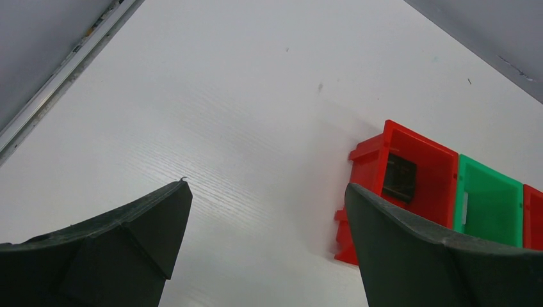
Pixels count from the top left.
Q: left/right distance from the fingertips to the green bin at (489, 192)
[centimetres] Answer in a sentence.
A: Measured sideways from the fingers, the position of the green bin is 33.4 centimeters to the right.
Q: Depth to the green bin, please. [centimetres] Answer in a sentence.
A: The z-distance from the camera to the green bin is 42.5 centimeters.
